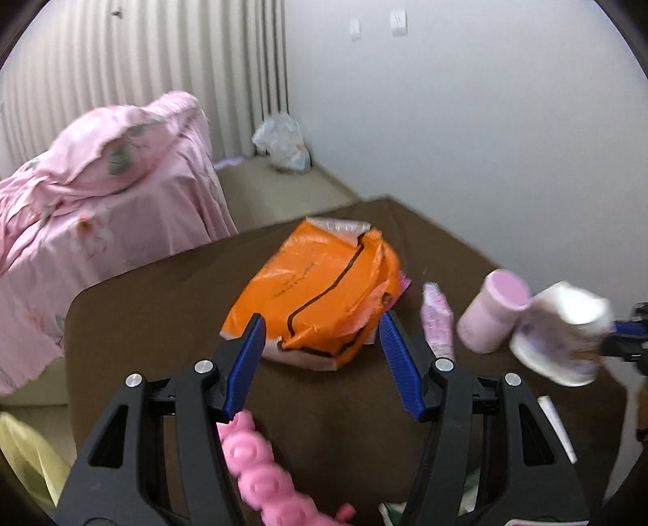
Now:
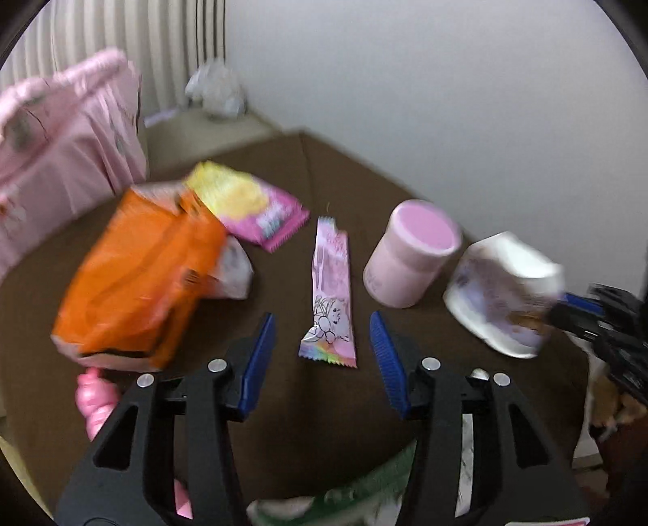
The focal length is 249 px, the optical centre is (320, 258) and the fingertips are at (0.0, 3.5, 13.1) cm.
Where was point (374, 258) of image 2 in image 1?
[469, 314]
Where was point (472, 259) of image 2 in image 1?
[534, 310]
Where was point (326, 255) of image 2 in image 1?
[435, 312]
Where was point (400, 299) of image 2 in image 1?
[487, 346]
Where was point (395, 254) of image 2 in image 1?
[487, 310]
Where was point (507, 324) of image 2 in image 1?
[568, 360]
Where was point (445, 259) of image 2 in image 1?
[520, 314]
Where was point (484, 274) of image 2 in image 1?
[546, 323]
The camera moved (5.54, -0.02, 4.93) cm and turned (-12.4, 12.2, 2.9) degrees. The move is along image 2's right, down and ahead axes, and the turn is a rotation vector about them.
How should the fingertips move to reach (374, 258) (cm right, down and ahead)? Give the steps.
Match in image 1: (469, 314)
Lens distortion: too large to triangulate
Depth ≈ 18.2 cm
Right of the camera = (x - centre x) · depth / focal length = (374 - 320) · 18.2 / 249 = 3.9 cm
Down from the camera = (y - centre y) · depth / focal length = (258 - 258) · 18.2 / 249 = 0.0 cm
Offset = (right, down, depth) - fingertips = (3.9, 0.0, 18.2) - (0.0, 3.5, 13.1) = (3.9, -3.5, 5.1) cm
Would the fingertips close on that exact spot? no
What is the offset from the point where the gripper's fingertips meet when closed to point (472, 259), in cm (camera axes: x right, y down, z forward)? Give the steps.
Match in image 1: (534, 310)
Lens distortion: too large to triangulate
Depth ≈ 15.0 cm
Right of the camera ≈ 10.6 cm
Down from the camera ≈ 0.0 cm
Offset = (right, down, depth) - fingertips = (10.6, 0.0, 15.0) - (0.0, 3.5, 13.1) = (10.6, -3.5, 1.9) cm
Would the fingertips close on that exact spot? no
